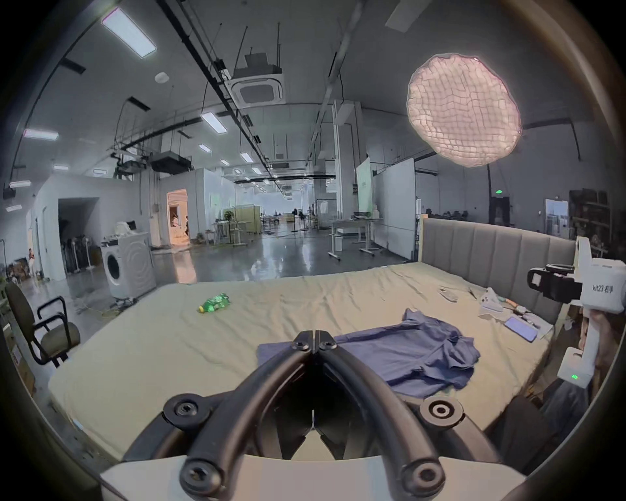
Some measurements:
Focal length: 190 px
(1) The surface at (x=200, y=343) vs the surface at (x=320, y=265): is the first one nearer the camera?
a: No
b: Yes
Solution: b
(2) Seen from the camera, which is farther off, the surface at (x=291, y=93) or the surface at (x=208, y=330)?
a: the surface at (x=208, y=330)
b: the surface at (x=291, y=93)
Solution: b
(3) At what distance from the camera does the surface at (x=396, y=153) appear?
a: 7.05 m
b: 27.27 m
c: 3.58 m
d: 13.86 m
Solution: a
